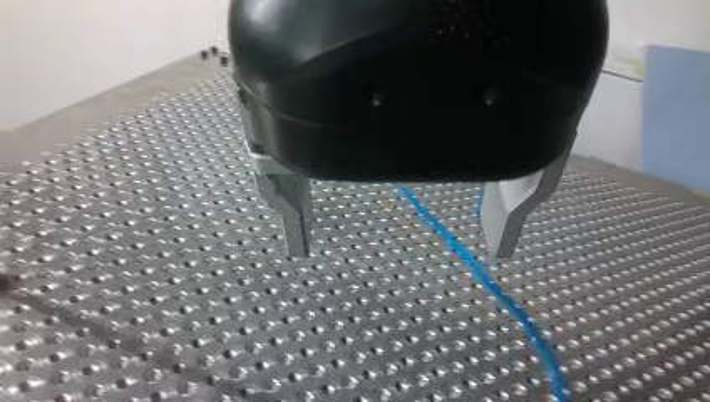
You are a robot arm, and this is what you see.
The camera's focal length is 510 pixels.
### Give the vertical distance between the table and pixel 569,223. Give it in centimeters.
It's 0.0 centimetres up.

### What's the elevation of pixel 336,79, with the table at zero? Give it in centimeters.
Its height is 21.5 centimetres.

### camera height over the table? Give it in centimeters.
It's 24.0 centimetres up.

